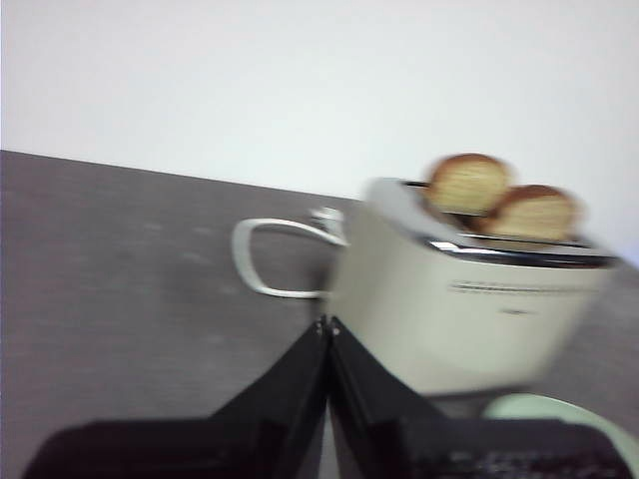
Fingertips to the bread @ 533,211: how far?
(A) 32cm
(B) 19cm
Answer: A
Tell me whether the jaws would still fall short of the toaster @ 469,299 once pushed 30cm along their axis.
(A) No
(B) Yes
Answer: A
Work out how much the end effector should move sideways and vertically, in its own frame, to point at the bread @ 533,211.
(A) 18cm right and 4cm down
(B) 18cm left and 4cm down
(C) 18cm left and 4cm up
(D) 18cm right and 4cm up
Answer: A
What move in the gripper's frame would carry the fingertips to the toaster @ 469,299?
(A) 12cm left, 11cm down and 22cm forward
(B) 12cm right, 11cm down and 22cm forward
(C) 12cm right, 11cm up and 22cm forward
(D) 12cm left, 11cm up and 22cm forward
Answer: B
